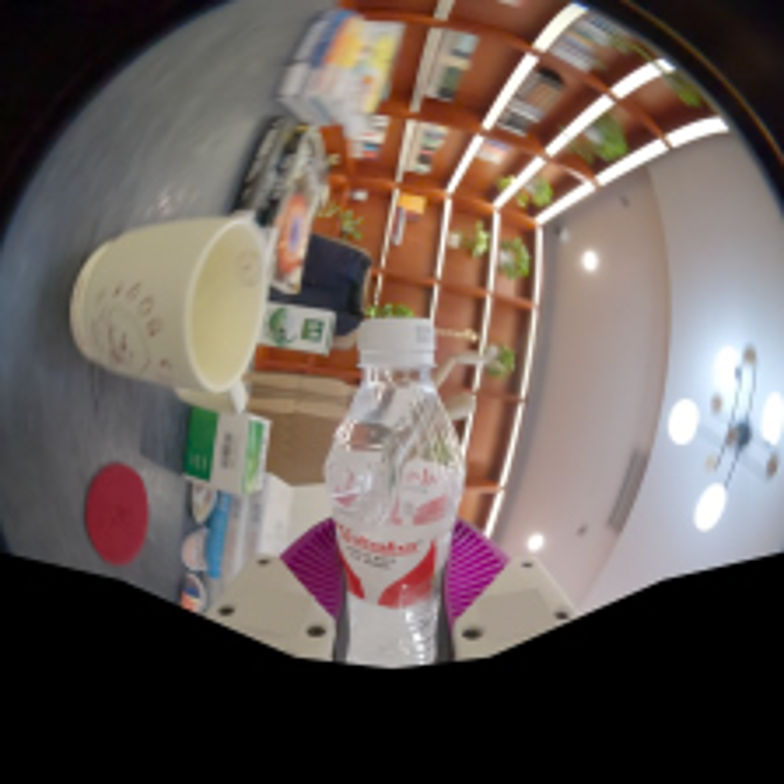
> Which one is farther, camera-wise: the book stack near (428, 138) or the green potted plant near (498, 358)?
the green potted plant
